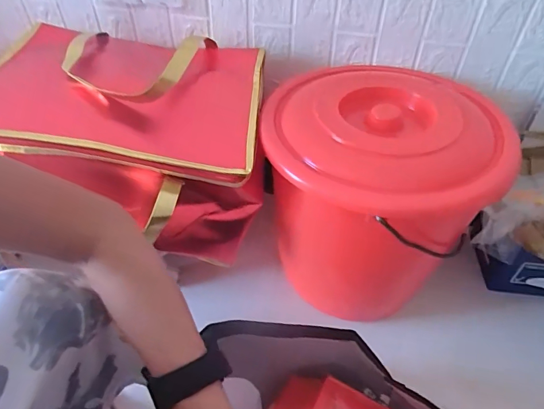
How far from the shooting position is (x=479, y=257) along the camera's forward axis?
0.806 m

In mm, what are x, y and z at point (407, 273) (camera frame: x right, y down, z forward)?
(210, 106, 636)

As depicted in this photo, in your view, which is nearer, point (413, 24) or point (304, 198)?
point (304, 198)

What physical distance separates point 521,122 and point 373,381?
552 millimetres

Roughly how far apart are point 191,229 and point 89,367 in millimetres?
304

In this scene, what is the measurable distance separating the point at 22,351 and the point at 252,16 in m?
0.643

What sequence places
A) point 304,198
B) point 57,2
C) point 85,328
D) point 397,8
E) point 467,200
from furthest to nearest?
1. point 57,2
2. point 397,8
3. point 304,198
4. point 467,200
5. point 85,328

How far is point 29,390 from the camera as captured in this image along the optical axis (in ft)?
0.963

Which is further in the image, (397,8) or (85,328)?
(397,8)

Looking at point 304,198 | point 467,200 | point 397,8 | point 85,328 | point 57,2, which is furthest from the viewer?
point 57,2

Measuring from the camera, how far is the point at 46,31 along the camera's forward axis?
2.322 ft

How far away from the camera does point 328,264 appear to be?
0.718 meters

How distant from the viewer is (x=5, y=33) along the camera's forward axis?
2.647 feet

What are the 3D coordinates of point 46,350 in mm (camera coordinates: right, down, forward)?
(-172, 111, 314)

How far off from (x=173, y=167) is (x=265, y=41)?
0.360m

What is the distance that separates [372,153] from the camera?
542mm

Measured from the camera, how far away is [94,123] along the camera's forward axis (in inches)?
23.08

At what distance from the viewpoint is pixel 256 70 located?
0.689m

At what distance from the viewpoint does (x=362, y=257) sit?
0.645 meters

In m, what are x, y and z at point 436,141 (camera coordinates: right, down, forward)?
(0.217, -0.083, 0.544)

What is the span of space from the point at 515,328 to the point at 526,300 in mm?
60

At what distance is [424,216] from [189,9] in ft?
1.775

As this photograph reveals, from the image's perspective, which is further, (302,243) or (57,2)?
(57,2)
